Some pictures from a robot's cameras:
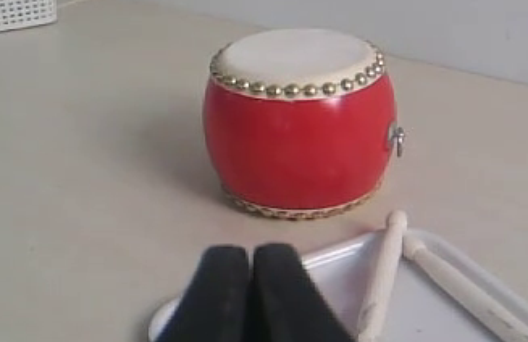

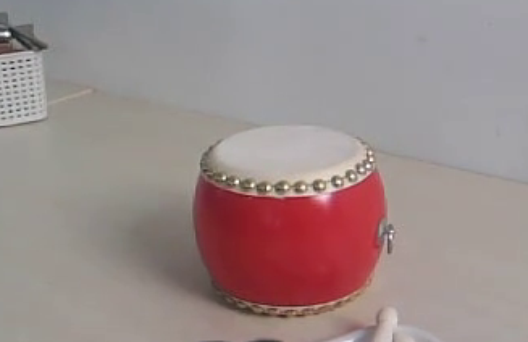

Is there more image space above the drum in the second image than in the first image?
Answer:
Yes
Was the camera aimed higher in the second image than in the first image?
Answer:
Yes
